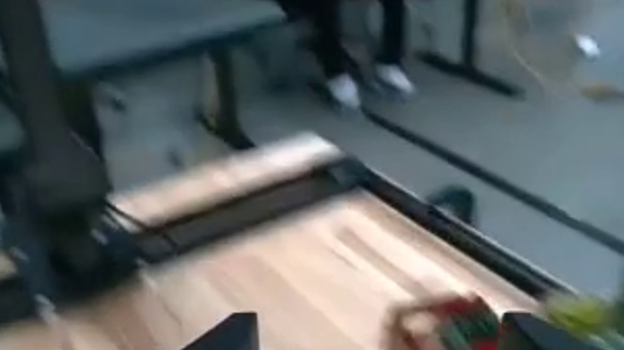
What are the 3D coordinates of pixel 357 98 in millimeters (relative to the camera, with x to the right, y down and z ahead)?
(233, -380, 3399)

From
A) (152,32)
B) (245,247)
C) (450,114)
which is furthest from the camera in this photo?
(450,114)

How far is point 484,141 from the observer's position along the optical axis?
2972 mm

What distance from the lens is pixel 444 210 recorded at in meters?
0.802

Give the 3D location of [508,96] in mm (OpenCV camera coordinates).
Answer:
(1004, -397, 3416)

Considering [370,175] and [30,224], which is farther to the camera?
[370,175]

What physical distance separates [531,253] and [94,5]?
61.97 inches

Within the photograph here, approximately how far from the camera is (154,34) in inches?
42.76

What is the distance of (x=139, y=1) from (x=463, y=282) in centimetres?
85.0

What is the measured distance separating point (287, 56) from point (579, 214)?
6.415ft

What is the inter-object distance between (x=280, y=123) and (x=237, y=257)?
2510 millimetres

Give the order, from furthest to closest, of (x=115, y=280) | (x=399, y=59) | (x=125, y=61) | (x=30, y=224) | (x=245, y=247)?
(x=399, y=59) > (x=125, y=61) > (x=245, y=247) > (x=115, y=280) > (x=30, y=224)

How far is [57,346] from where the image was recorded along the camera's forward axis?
2.123 feet

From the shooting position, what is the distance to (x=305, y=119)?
329.3cm

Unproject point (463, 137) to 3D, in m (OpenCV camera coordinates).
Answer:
(0.680, -0.164, 3.005)

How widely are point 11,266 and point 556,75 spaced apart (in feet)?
11.102

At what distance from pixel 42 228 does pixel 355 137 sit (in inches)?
96.51

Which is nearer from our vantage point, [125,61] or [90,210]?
[90,210]

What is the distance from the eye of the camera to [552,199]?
248.4cm

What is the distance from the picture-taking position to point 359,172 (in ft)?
2.973

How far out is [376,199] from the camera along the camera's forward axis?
2.852 ft

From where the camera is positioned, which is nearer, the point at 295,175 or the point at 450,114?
the point at 295,175

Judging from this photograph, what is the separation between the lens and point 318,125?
10.608ft
